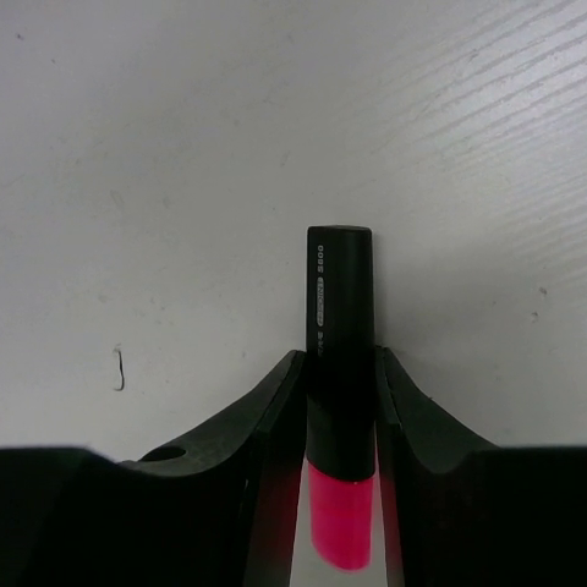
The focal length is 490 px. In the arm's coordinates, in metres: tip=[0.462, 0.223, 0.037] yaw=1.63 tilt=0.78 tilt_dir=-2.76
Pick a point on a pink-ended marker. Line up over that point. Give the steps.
Pink-ended marker: pixel (339, 280)
Going straight down, the gripper lands at: (342, 359)
Gap right in the image ≈ 0.004 m
Gap up in the image ≈ 0.026 m
Image right, in the arm's axes = (cos(yaw), sin(yaw)) = (cos(1.63), sin(1.63)) = (-0.059, 0.998)
Image up, in the arm's axes = (-sin(yaw), cos(yaw)) = (-0.998, -0.059)
Move = gap right * image right + gap up * image up = 0.004 * (-0.059, 0.998) + 0.026 * (-0.998, -0.059) = (-0.026, 0.002) m
Goal = tip + move = (0.462, 0.223) + (-0.026, 0.002) = (0.436, 0.225) m
Length of the move = sqrt((-0.026)^2 + 0.002^2) = 0.026 m
Lined up already (within 0.02 m)? 0.026 >= 0.02, so no
